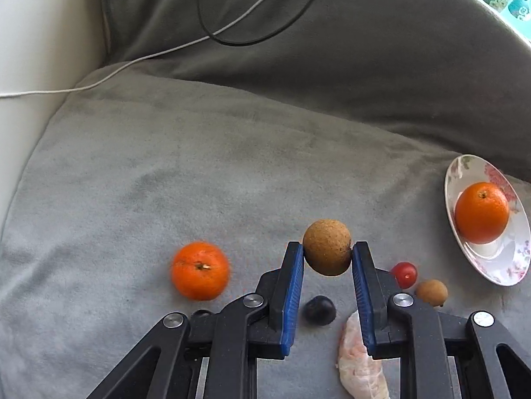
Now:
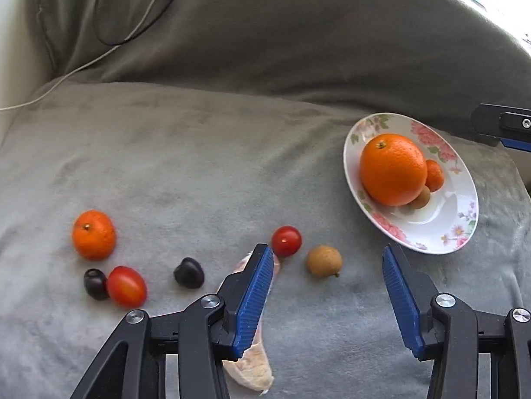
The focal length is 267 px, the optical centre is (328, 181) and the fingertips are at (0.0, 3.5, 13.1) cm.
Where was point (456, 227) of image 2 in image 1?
[516, 262]
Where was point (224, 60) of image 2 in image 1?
[325, 79]
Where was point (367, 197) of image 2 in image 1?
[460, 235]
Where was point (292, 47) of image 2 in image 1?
[396, 79]
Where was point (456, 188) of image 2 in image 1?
[515, 227]
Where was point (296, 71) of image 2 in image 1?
[392, 102]
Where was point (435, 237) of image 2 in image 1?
[503, 270]
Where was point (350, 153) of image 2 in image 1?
[448, 194]
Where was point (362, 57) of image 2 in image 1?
[453, 99]
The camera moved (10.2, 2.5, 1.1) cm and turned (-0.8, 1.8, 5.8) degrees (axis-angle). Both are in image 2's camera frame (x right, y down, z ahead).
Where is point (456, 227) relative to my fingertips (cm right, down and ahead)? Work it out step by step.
Same point in image 1: (516, 262)
Lens distortion: too large to triangulate
Estimated depth ≈ 27.0 cm
Right of the camera ≈ 14.3 cm
Down from the camera ≈ 5.2 cm
Offset = (right, down, depth) - fingertips = (14.3, 5.2, 27.0) - (0.0, 3.5, 13.1) = (14.3, 1.7, 13.9) cm
Between the fingers? no
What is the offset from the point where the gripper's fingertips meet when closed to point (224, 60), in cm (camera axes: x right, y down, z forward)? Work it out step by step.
Same point in image 1: (325, 79)
Lens distortion: too large to triangulate
Estimated depth ≈ 28.1 cm
Right of the camera ≈ -12.6 cm
Down from the camera ≈ -14.5 cm
Offset = (right, down, depth) - fingertips = (-12.6, -14.5, 28.1) - (0.0, 3.5, 13.1) = (-12.6, -18.0, 15.0) cm
Between the fingers? no
